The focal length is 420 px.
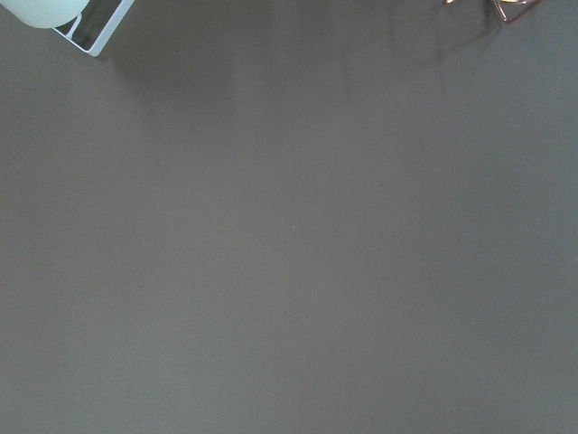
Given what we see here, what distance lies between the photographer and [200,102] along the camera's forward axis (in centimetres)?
39.7

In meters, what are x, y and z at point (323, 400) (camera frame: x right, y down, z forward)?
(0.034, 0.179, 0.417)

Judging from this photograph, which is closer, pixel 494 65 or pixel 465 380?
pixel 494 65

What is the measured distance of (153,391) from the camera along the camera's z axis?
42.6 cm

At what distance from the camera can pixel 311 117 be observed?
1.287ft

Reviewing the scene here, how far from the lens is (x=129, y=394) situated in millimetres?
427

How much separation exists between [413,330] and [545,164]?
7.74 inches

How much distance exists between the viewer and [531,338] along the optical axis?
0.400 m

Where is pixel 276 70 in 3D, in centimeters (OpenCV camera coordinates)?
(-1.2, -13.9, 39.0)

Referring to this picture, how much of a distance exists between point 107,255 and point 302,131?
22.6 centimetres

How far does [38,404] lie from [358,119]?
0.434m

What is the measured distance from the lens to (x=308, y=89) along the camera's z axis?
0.390m

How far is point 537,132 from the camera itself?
383mm

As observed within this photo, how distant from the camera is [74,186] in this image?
0.411m

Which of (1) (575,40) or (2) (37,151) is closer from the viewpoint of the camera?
(1) (575,40)

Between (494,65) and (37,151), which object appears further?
(37,151)

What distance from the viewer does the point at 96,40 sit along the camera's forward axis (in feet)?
1.295

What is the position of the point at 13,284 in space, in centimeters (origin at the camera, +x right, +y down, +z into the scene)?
(-27.9, 6.6, 42.3)

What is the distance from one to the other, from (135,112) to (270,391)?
0.302 metres

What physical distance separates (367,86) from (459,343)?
25.9cm

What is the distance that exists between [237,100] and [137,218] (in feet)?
0.490
